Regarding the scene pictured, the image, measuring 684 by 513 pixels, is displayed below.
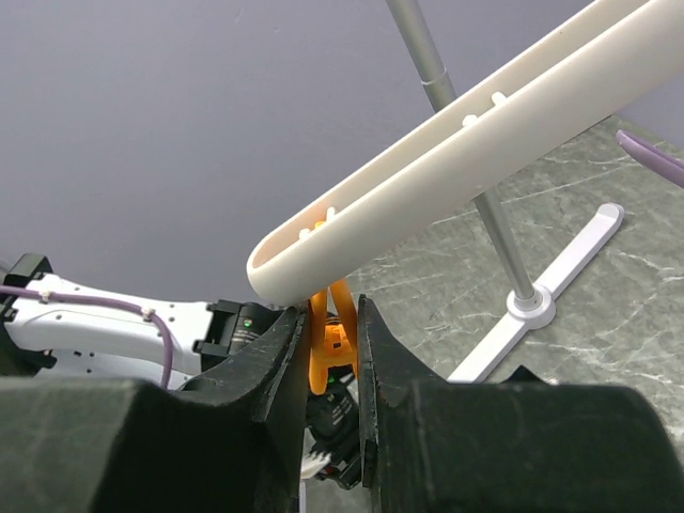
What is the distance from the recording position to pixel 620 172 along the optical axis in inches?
25.15

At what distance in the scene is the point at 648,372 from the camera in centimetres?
45.1

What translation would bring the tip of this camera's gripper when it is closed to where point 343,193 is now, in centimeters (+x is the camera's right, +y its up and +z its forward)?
(0.3, 3.6, -2.5)

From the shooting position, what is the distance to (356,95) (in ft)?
2.12

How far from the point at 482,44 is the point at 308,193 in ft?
1.19

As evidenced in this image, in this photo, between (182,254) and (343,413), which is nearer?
(343,413)

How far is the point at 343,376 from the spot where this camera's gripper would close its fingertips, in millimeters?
299

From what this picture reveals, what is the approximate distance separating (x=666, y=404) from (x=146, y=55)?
749 mm

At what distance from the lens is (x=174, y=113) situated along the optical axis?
2.018 feet

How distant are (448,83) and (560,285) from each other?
0.34 m

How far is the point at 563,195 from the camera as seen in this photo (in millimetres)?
667

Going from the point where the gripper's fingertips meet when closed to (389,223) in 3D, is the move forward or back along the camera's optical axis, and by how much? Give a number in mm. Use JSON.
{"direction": "back", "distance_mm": 39}

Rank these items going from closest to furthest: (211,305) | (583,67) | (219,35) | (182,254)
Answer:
(583,67) → (211,305) → (219,35) → (182,254)

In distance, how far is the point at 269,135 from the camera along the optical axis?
0.66 metres

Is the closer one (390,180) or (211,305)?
(390,180)

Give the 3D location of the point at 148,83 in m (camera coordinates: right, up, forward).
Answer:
(-0.285, 0.240, 0.586)

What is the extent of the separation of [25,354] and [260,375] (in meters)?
0.46

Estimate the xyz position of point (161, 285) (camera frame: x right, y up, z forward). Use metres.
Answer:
(-0.357, -0.060, 0.793)

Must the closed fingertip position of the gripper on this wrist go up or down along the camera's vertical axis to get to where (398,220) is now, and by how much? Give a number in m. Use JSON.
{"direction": "up", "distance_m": 0.027}

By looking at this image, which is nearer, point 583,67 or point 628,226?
point 583,67

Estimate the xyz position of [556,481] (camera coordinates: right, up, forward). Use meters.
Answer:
(0.014, -0.016, 0.029)

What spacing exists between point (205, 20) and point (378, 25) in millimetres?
237

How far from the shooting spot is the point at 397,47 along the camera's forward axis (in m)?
0.62

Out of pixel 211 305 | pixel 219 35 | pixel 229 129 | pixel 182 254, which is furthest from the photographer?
pixel 182 254

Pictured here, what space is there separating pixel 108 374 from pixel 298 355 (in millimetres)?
474

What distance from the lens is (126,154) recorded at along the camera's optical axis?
637 mm

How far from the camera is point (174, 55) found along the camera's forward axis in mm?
571
